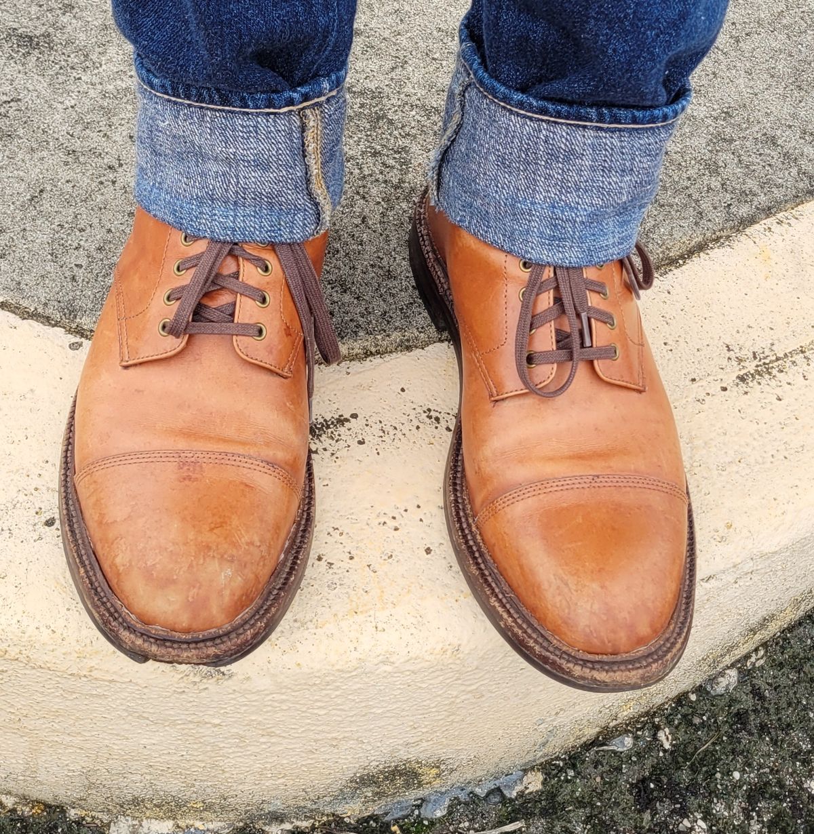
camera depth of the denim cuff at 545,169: 53 centimeters
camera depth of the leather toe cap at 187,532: 52 centimeters
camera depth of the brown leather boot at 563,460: 55 centimeters
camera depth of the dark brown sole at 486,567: 55 centimeters
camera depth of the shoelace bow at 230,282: 56 centimeters
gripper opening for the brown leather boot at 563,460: 11 centimeters
